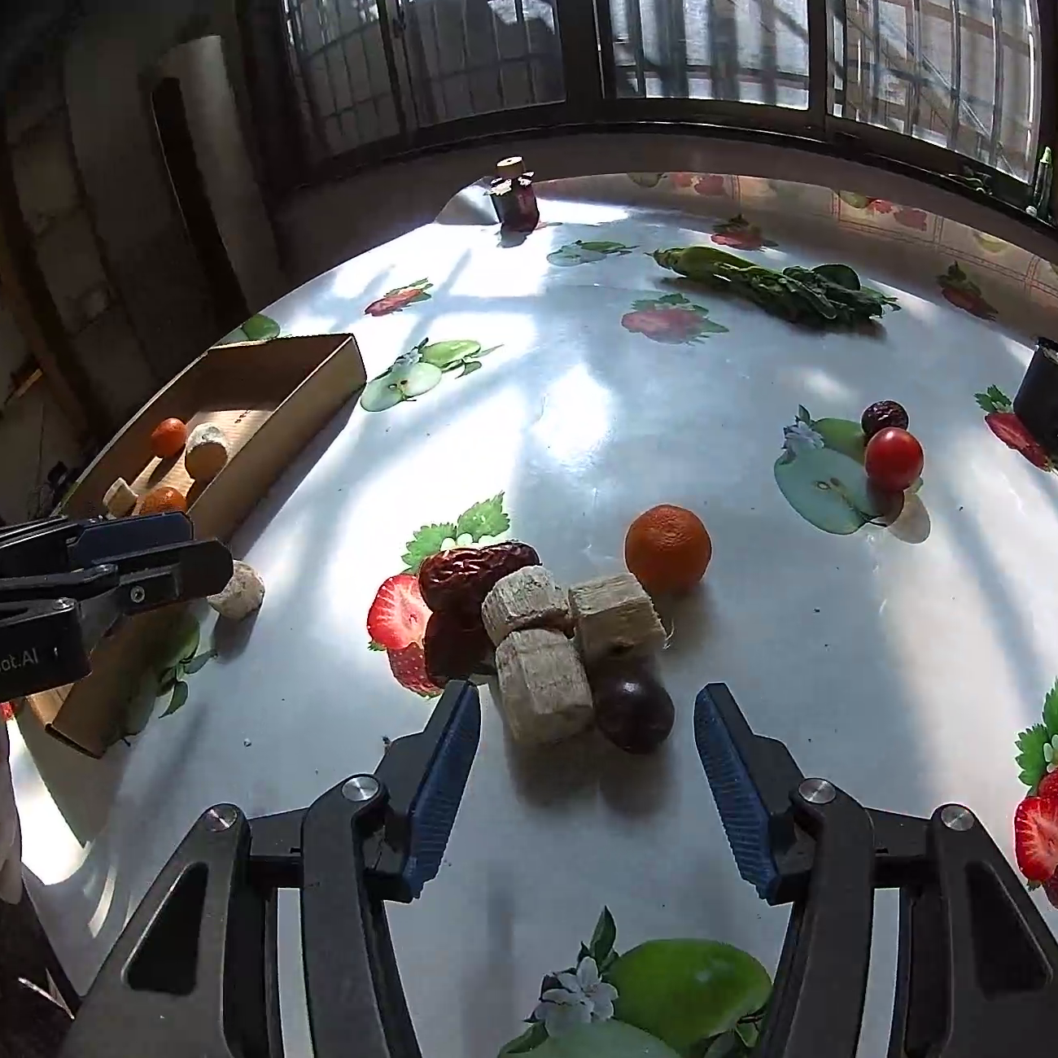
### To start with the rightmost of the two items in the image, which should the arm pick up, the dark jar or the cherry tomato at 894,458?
the cherry tomato

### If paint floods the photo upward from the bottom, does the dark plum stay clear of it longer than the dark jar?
no

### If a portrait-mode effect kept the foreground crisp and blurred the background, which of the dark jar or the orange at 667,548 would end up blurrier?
the dark jar

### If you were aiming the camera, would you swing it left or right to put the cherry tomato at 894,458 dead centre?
right

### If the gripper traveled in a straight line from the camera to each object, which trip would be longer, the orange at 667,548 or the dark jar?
the dark jar

